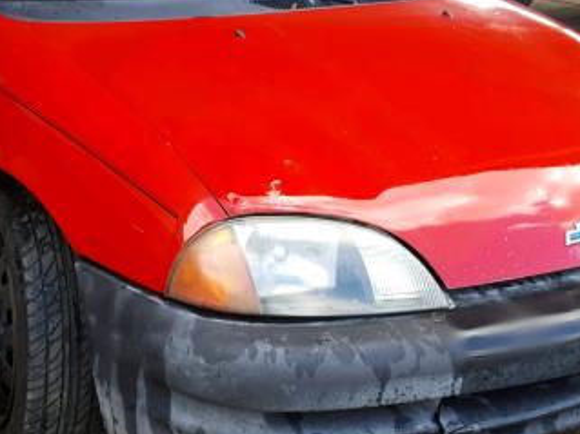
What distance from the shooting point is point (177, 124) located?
2.35 meters

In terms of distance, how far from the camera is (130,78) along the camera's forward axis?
2.52 meters

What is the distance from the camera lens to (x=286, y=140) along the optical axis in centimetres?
236

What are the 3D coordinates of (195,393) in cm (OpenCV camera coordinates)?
(-17, 32, 215)

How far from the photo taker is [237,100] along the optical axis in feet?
8.14

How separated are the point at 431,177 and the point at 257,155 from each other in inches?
13.6

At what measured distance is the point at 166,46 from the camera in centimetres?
271

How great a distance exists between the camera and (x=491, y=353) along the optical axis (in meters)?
2.23

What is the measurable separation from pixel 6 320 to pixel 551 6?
7536 millimetres

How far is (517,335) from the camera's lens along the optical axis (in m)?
2.25

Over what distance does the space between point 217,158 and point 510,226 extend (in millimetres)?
586

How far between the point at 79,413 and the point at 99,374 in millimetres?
254

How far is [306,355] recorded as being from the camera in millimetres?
2136

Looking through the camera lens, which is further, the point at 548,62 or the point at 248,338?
the point at 548,62

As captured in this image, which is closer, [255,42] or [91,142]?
[91,142]

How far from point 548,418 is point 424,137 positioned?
2.02 feet

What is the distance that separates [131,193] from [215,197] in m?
0.18

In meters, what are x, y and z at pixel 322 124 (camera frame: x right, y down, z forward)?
(0.07, -0.19, 2.44)

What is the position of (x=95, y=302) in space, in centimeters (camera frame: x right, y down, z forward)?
(-38, 17, 228)

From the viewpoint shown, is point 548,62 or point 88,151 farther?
point 548,62

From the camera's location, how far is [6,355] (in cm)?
263
